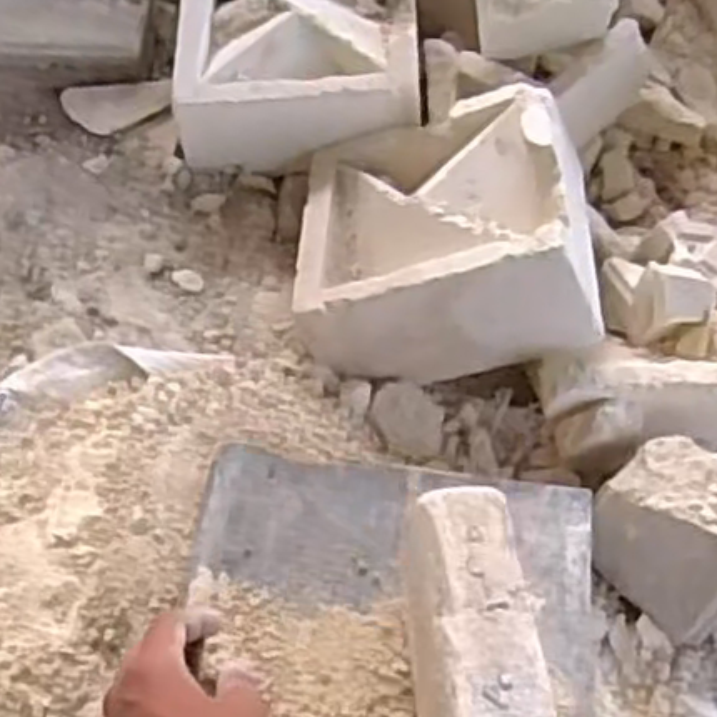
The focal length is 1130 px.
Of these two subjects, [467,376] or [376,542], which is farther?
[467,376]

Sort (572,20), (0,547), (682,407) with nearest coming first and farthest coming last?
(0,547) → (682,407) → (572,20)

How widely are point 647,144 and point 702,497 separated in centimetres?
41.5

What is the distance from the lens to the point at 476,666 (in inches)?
21.73

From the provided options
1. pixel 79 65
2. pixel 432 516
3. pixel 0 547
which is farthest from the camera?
pixel 79 65

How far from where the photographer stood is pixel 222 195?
0.954 meters

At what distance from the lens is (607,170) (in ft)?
3.277

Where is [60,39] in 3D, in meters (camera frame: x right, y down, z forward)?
(-0.259, -0.278, 0.957)

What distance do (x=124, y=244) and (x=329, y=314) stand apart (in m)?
0.216

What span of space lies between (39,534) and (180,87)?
0.386 m

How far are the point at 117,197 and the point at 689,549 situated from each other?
529 mm

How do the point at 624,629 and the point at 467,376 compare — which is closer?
the point at 624,629

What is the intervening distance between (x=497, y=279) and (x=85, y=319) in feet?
1.035

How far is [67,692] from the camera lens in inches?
25.17

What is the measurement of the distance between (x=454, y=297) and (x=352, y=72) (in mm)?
241

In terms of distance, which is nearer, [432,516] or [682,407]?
[432,516]

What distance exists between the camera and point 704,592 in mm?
727

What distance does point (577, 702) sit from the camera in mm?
660

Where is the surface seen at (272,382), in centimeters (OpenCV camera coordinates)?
(-6.2, 1.7, 81.9)

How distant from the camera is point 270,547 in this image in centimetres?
70.7

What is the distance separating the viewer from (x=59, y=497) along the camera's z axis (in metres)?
0.731

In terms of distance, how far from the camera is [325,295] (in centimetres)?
79.8

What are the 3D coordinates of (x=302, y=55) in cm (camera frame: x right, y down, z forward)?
(-4.6, -25.0, 91.7)
